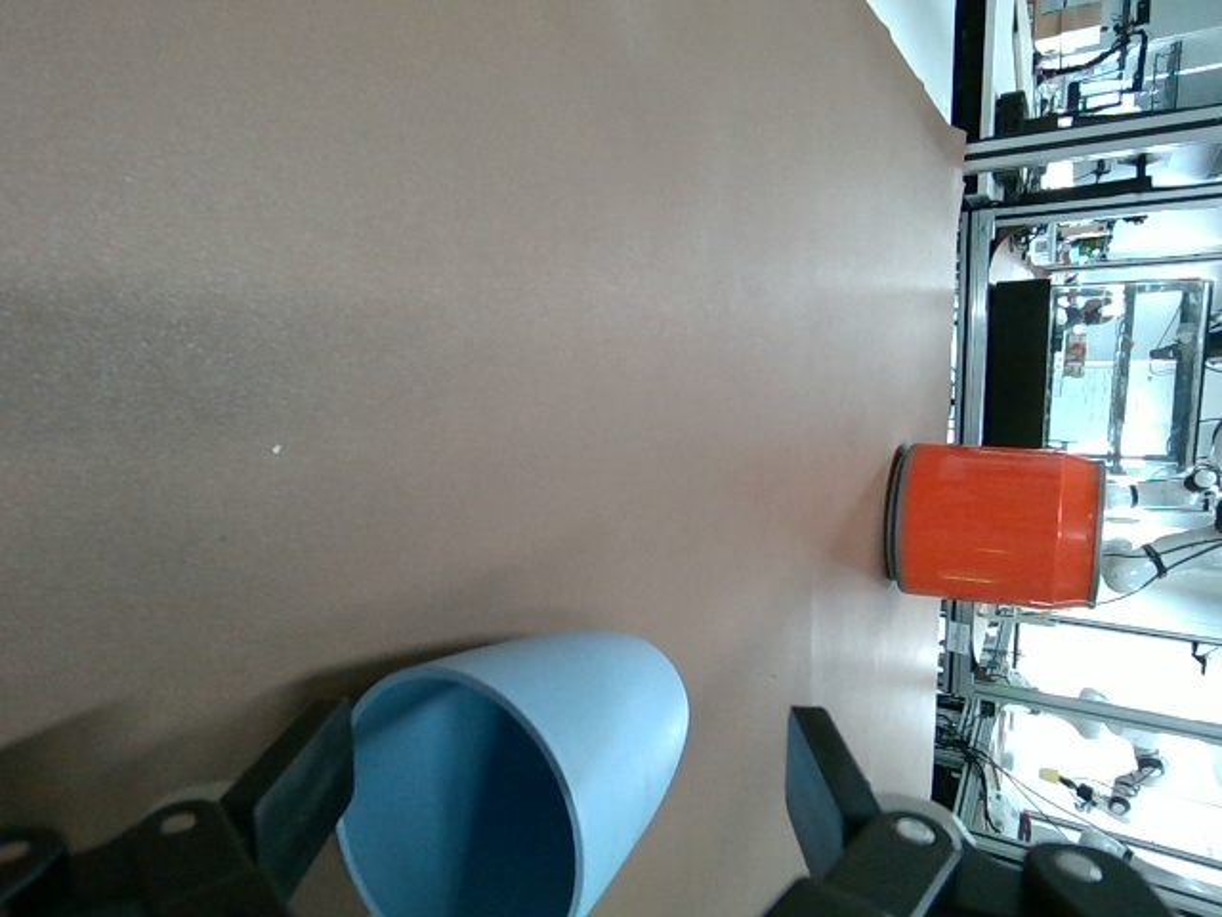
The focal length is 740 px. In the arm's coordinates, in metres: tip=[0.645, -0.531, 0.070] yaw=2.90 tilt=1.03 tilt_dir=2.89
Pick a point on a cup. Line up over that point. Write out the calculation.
Cup: at (518, 784)
Where the gripper would land: (527, 734)
Gap right in the picture ≈ 0.043 m
Gap up in the picture ≈ -0.043 m
Picture right, in the arm's axes = (cos(yaw), sin(yaw)) = (cos(2.90), sin(2.90)) = (-0.971, 0.239)
Picture up, in the arm's axes = (-sin(yaw), cos(yaw)) = (-0.239, -0.971)
Move = gap right × picture right + gap up × picture up = 0.043 × (-0.971, 0.239) + (-0.043) × (-0.239, -0.971) = (-0.031, 0.052) m
Target = tip + move = (0.645, -0.531) + (-0.031, 0.052) = (0.614, -0.479) m
Length of the move = √((-0.031)² + 0.052²) = 0.061 m
Lined up before the move (within 0.02 m)? 0.061 ≥ 0.02, so no
